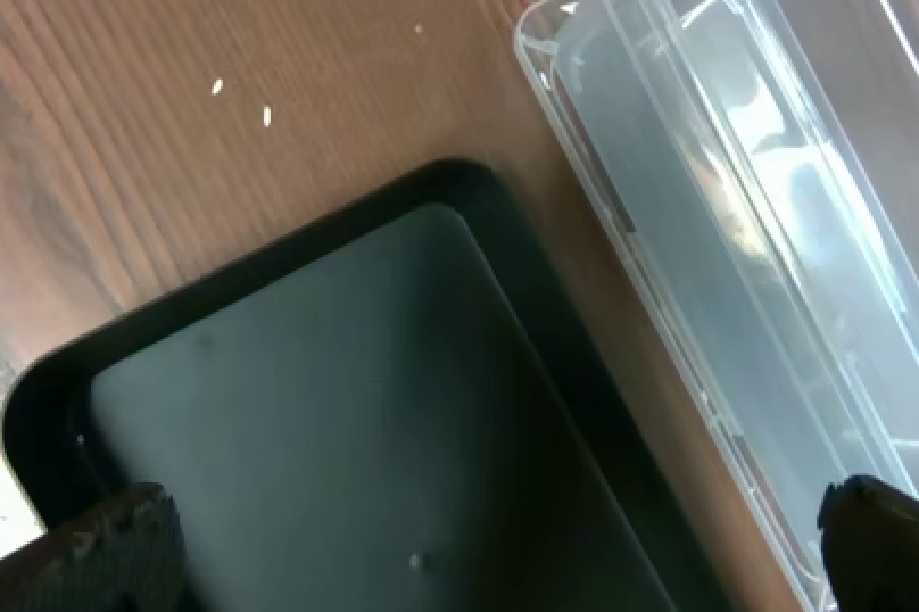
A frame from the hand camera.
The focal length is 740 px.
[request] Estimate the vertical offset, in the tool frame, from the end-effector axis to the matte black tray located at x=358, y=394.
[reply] down 10.5 centimetres
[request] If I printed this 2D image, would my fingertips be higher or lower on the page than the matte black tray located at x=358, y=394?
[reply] lower
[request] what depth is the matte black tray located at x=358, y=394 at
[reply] 29.2 centimetres
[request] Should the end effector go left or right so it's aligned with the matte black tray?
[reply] left
